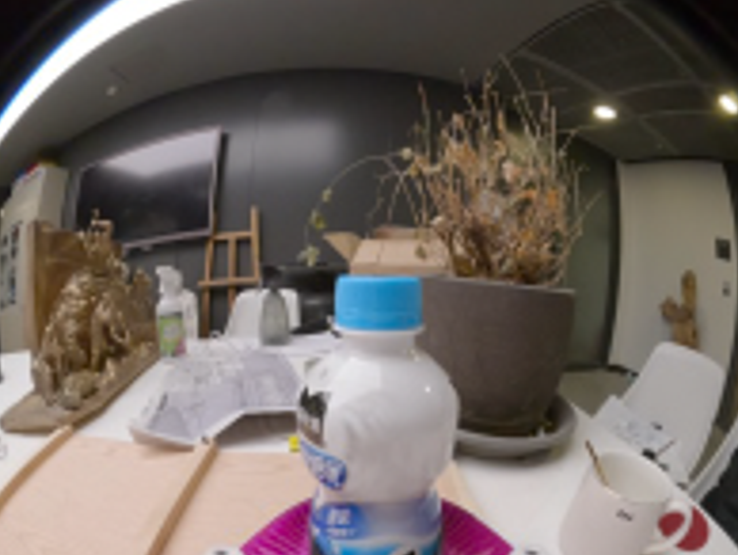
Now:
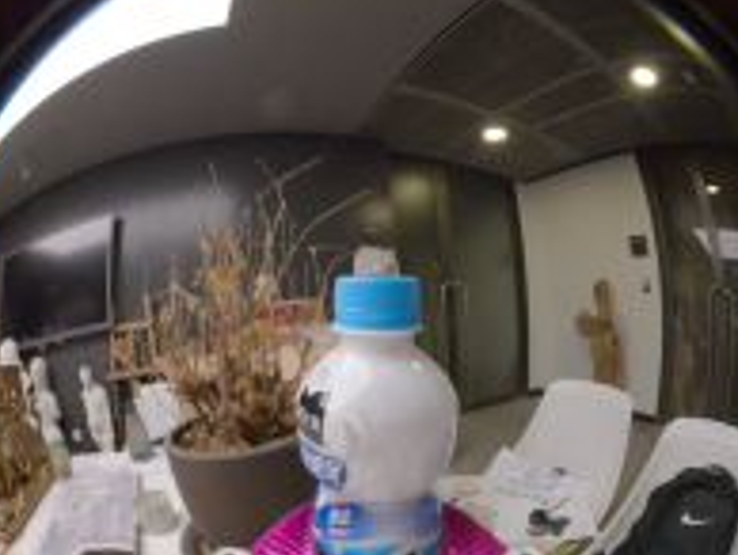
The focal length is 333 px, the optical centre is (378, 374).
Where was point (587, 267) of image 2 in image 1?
[677, 257]
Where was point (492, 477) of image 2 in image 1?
[602, 420]
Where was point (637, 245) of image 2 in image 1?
[722, 248]
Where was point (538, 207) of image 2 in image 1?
[637, 189]
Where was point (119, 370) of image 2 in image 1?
[214, 278]
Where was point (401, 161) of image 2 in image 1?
[515, 120]
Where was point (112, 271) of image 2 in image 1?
[216, 182]
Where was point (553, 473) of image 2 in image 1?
[651, 427]
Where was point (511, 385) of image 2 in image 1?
[593, 356]
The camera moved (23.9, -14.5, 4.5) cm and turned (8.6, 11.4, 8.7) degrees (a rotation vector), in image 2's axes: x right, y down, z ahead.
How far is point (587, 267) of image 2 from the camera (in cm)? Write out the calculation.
Match in image 1: (677, 257)
Lens distortion: too large to triangulate
Depth by eye: about 284.6 cm
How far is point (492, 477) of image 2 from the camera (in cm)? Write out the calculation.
Match in image 1: (602, 420)
Lens distortion: too large to triangulate
Depth by eye: about 108.8 cm
